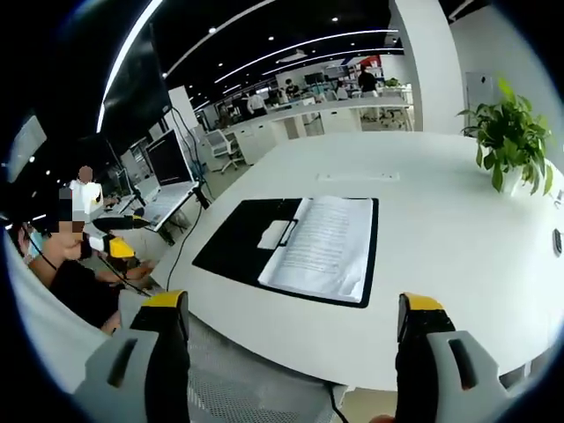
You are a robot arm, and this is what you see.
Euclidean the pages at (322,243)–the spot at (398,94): 4.71 m
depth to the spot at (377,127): 3.35 m
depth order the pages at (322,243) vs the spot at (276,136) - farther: the spot at (276,136)
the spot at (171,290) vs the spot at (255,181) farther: the spot at (255,181)
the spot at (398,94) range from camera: 3.14 m
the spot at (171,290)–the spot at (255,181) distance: 0.58 m
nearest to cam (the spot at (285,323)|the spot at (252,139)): the spot at (285,323)
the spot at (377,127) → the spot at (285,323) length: 4.16 m
